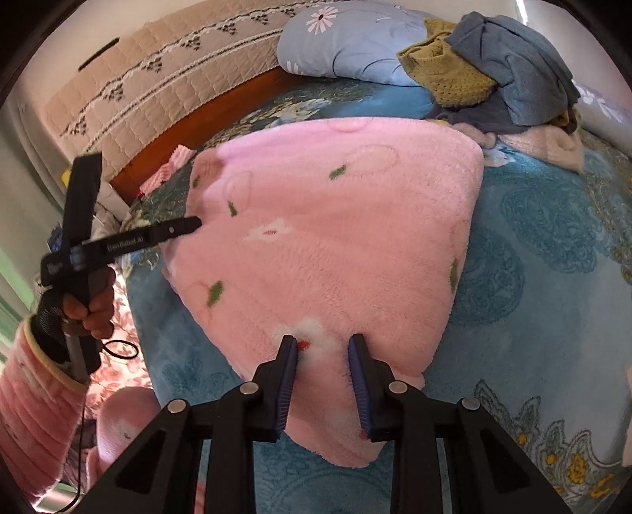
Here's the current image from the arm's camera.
Query: Who is nearer to the camera, the pink garment located at (336, 222) or pixel (418, 242)?
Result: pixel (418, 242)
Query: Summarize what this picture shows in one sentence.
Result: A person holding a black gripper device reaches toward a folded, fuzzy pink cloth on a bed, with another pair of black gripper jaws in the foreground.
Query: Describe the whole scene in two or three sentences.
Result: The view is of a bed with a blue patterned cover and a quilted, beige headboard with wood-colored trim. A fuzzy pink item lies folded in the middle, while a pillow and a pile of yellow, gray and pink fabric sit toward the back. Black gripper jaws point in from the bottom, and a hand at the left holds another black gripper that touches the pink item.
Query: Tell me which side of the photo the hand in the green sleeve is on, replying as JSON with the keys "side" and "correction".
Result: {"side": "left", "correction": "The sleeve is pink, not green."}
